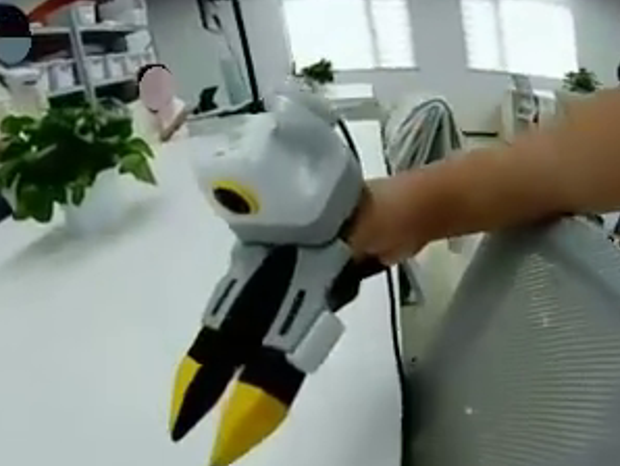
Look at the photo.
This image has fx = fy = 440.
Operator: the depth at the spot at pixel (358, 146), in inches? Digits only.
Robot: 53.9
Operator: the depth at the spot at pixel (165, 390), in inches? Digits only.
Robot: 15.0
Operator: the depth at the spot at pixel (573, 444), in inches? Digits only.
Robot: 7.4
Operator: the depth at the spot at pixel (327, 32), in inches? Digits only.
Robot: 216.8
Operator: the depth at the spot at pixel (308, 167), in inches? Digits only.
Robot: 8.8
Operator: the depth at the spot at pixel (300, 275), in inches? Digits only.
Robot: 9.3
